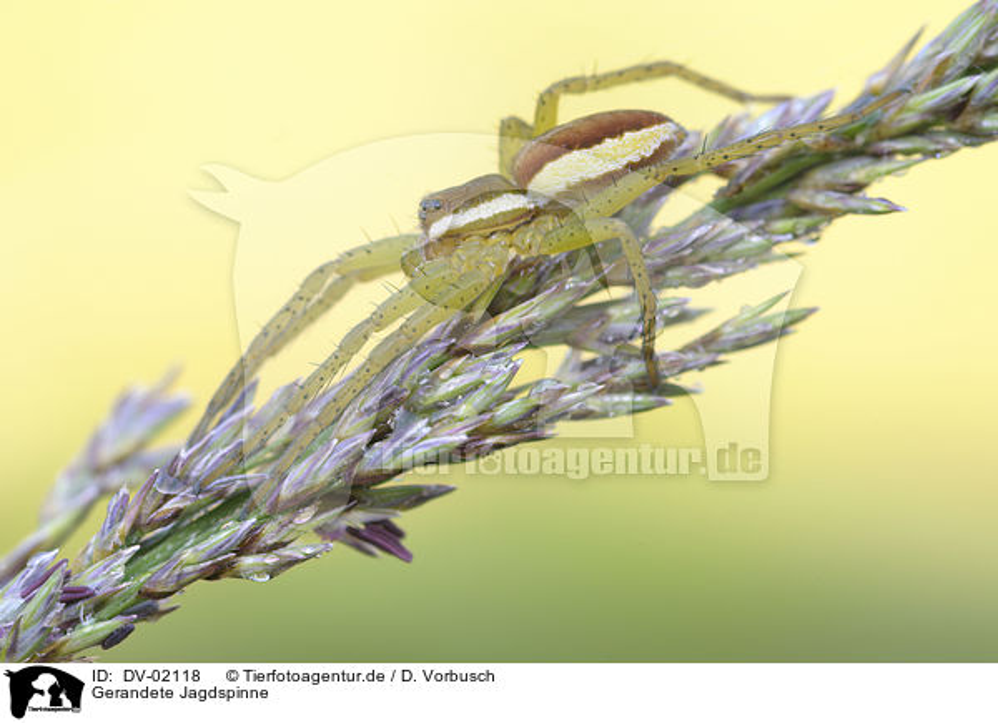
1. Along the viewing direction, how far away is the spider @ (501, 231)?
Looks like 5 centimetres.
